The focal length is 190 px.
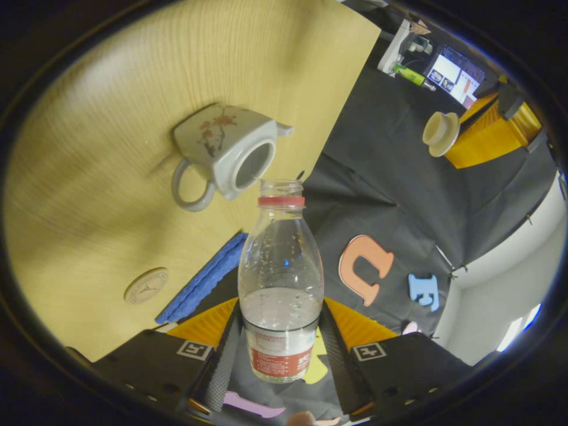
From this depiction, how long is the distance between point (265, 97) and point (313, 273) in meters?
0.255

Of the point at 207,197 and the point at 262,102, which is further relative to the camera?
the point at 262,102

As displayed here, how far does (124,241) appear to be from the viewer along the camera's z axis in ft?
0.523

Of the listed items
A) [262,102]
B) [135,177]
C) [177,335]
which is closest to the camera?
[177,335]

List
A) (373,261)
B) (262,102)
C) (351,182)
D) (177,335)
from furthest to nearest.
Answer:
(351,182) > (373,261) > (262,102) > (177,335)

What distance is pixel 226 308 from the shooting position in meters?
0.116

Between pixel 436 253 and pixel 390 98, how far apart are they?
3.971 ft

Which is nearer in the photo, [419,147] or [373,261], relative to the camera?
[419,147]

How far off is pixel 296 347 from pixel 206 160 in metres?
0.165

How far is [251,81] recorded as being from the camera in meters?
0.169

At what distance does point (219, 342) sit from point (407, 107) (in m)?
1.053

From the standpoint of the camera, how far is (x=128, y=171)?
12.1 centimetres

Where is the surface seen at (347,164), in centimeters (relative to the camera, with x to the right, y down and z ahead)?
(37.1, -32.8, 104.1)

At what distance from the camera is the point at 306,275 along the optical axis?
110 millimetres

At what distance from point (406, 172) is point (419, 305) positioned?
2.964ft

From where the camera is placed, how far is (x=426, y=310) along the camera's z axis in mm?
800

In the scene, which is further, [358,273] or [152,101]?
[358,273]

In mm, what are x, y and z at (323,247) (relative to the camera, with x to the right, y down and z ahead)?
(170, 167, 781)

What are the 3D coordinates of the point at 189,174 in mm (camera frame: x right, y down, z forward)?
(-111, -52, 197)

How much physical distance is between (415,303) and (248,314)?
1.195m

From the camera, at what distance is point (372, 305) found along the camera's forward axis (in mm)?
724

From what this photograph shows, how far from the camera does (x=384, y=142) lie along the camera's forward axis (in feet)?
2.528

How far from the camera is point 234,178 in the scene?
0.485ft
